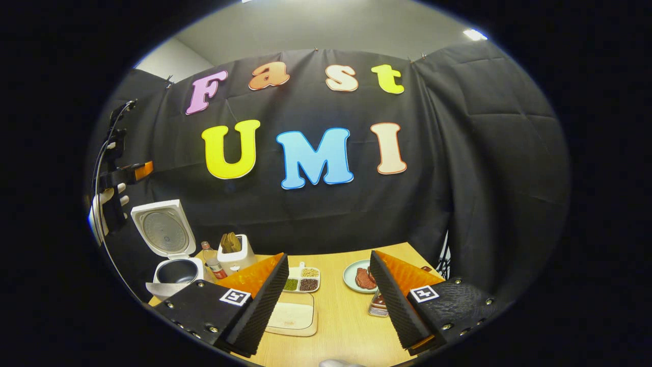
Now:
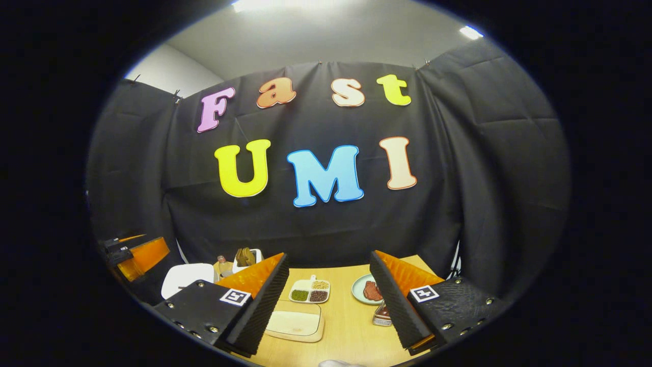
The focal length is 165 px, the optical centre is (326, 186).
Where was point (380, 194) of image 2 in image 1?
[369, 178]
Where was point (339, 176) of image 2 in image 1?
[329, 158]
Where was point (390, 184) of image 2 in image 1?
[380, 169]
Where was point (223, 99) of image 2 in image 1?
[215, 81]
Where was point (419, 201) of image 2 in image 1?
[409, 187]
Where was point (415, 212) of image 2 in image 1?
[405, 199]
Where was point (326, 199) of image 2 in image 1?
[315, 181]
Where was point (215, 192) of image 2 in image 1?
[200, 175]
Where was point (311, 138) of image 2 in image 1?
[302, 120]
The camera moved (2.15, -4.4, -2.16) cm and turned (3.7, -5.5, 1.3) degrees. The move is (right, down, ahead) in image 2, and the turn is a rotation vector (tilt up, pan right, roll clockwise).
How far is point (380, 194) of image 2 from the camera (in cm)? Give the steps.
In image 1: (369, 178)
Lens distortion: small
Without the rotation = (369, 178) rotated by (-3.7, 5.5, -1.3) degrees = (386, 187)
Disparity in y = 187 - 194 = -7 px, too small to triangulate
Estimated depth ≈ 80.2 cm
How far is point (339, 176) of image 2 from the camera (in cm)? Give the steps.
In image 1: (329, 158)
Lens distortion: small
Without the rotation = (329, 158) rotated by (-3.7, 5.5, -1.3) degrees = (344, 168)
Disparity in y = 168 - 176 = -8 px, too small to triangulate
Estimated depth ≈ 79.1 cm
